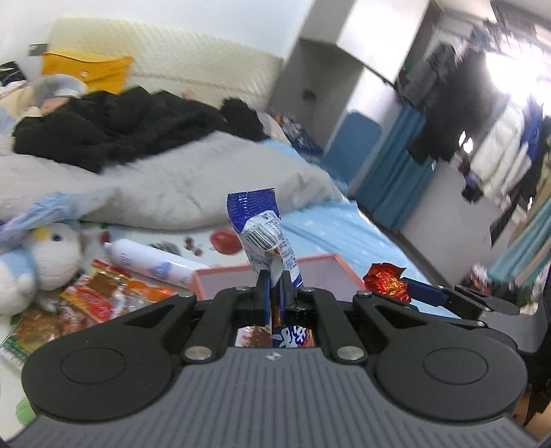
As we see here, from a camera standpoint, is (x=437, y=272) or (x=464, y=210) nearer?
(x=464, y=210)

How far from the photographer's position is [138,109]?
716 mm

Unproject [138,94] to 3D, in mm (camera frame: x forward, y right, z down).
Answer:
(718, -468, -414)

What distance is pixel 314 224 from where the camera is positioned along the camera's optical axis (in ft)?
2.925

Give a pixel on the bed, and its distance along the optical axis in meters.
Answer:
(347, 227), 0.964 meters

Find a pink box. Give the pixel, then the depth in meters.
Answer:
(323, 272), 0.599 meters

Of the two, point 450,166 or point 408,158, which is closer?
point 450,166

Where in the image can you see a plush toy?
(41,258)

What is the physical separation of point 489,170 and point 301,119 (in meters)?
1.665

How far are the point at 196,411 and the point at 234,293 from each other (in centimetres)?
6.2

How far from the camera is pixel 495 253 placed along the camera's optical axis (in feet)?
5.154

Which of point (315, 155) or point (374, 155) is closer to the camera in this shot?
point (315, 155)

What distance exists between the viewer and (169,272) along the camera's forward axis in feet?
1.501

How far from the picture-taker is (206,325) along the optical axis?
0.072 metres

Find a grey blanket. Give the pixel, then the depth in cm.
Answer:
[165, 186], 63.1 cm

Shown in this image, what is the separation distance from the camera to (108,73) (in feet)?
3.840

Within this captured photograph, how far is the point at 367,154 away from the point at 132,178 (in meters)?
1.628

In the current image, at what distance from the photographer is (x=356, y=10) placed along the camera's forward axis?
1304 mm

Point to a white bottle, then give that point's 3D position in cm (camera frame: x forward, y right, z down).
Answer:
(151,264), at (45.2, -23.9, 9.3)

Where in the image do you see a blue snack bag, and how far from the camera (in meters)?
(265, 231), 0.145 meters

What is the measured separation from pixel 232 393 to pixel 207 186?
2.212 ft

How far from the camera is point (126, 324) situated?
0.068 meters

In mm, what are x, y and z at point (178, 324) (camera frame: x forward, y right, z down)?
(75, -31, 35)
